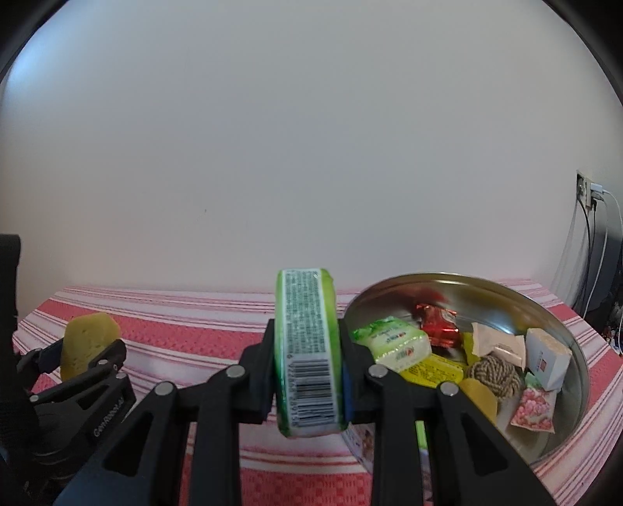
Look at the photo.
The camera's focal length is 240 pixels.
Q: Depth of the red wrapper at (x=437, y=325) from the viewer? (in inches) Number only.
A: 9.7
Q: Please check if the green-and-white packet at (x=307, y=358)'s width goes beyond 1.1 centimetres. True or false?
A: true
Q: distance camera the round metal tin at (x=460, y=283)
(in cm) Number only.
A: 26.2
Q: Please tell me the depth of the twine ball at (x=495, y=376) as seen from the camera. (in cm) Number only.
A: 14.7
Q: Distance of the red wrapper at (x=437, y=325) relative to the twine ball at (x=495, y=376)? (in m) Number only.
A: 0.105
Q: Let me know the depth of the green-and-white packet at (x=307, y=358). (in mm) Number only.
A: 90
